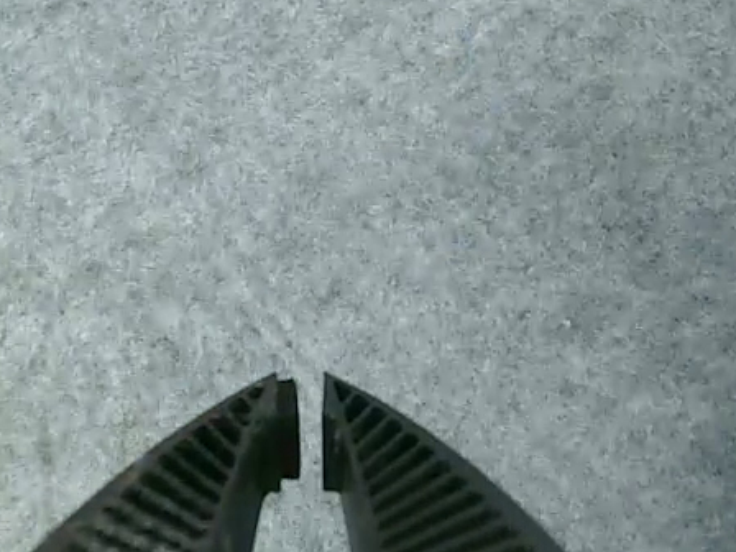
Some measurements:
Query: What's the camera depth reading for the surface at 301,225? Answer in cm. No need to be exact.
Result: 27 cm
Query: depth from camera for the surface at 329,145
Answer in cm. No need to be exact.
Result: 27 cm
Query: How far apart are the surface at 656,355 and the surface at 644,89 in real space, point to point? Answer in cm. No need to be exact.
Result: 8 cm
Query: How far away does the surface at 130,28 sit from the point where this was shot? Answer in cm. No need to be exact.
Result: 30 cm
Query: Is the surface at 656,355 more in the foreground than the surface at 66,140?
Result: yes
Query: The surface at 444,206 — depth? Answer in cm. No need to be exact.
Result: 25 cm
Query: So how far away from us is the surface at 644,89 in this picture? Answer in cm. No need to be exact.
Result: 24 cm
